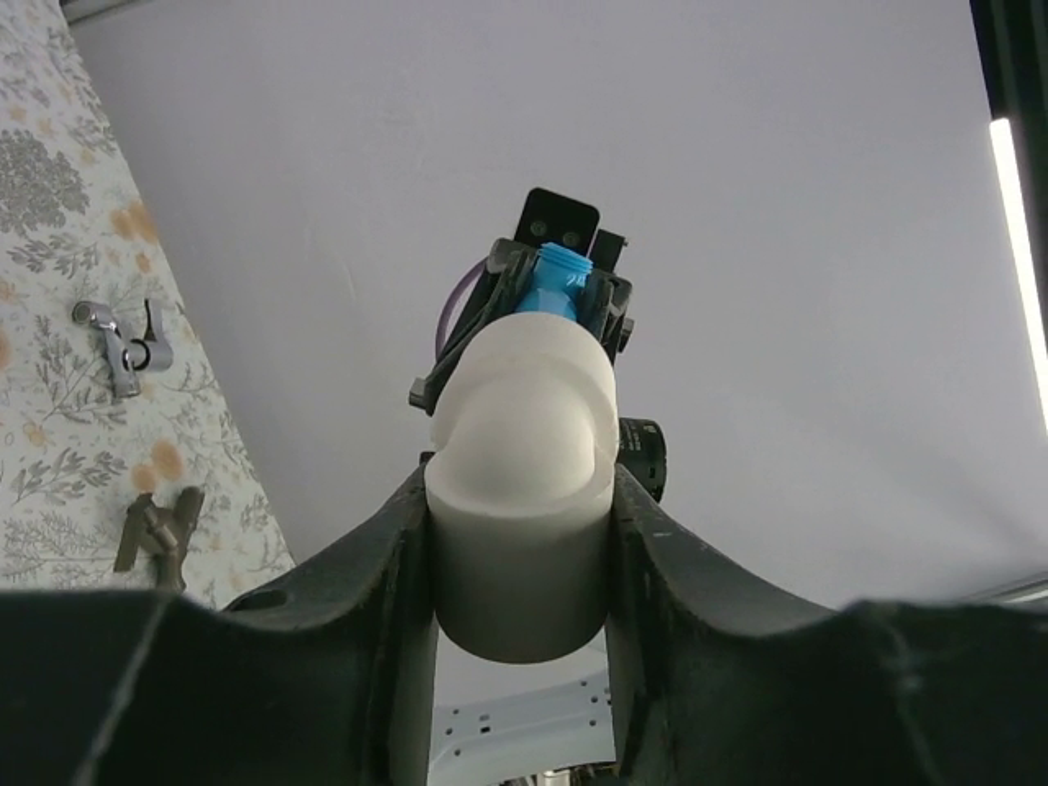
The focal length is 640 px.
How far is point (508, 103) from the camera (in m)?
0.717
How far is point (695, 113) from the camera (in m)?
0.724
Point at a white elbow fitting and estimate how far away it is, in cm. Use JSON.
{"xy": [526, 418], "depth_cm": 10.8}
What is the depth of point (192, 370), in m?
0.665
